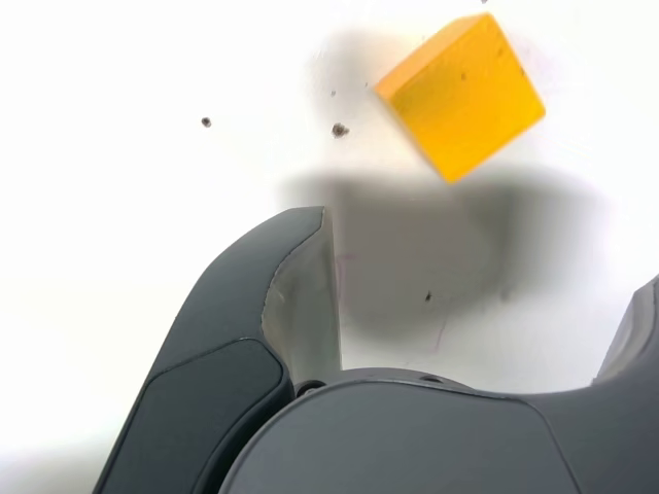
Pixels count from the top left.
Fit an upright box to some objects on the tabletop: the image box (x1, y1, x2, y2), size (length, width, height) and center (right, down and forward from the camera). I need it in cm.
1. yellow cube: [376, 13, 545, 182]; [4.2, 4.1, 3.8]; [4.5, -5.7, 15.3] cm

